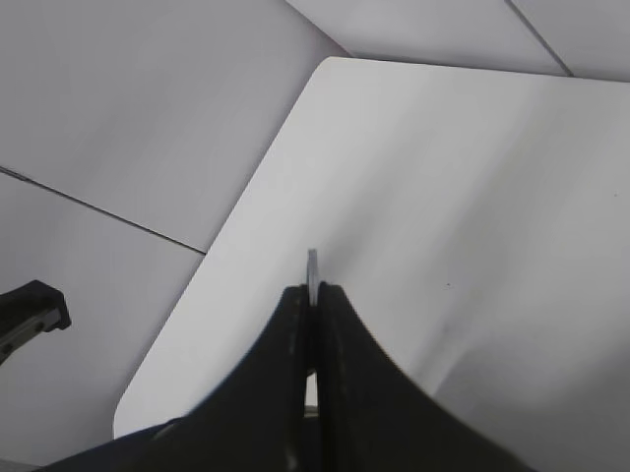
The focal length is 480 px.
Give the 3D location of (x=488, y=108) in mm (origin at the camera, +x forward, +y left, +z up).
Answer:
(385, -136, 87)

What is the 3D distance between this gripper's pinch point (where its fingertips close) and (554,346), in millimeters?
196

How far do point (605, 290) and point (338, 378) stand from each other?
0.229 metres

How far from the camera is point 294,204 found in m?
0.585

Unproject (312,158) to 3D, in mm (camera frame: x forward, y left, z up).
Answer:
(600, 6, 74)

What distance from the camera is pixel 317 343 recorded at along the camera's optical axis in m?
0.103

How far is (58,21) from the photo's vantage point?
57.5cm

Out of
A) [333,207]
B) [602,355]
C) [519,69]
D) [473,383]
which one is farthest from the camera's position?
[333,207]

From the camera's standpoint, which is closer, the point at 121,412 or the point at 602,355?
the point at 602,355

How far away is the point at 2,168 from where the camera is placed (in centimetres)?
59.4

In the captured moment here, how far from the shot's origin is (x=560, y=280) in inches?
10.83

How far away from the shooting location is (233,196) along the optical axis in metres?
0.737

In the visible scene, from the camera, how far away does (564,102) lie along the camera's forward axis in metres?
0.328

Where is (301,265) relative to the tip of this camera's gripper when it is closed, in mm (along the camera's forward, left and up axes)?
(390, 16, -24)

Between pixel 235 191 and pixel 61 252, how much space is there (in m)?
0.249

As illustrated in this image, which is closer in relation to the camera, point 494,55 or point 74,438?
point 494,55

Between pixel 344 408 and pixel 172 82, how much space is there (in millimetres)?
647

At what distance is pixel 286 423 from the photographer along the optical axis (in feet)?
0.216

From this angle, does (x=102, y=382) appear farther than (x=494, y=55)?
Yes

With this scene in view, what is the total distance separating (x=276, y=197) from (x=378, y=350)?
0.555 metres

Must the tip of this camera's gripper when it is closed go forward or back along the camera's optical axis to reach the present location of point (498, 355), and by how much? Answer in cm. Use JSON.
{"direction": "forward", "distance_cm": 16.5}

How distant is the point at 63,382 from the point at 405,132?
23.69 inches

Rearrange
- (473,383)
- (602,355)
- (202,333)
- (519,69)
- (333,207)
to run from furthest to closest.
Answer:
1. (202,333)
2. (333,207)
3. (519,69)
4. (473,383)
5. (602,355)

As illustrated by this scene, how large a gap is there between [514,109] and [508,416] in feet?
0.710

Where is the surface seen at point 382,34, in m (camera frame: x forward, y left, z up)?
(0.529, -0.071, 0.200)

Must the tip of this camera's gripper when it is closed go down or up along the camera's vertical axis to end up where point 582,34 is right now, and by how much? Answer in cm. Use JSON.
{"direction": "up", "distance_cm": 13.7}

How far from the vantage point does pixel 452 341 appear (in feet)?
1.039
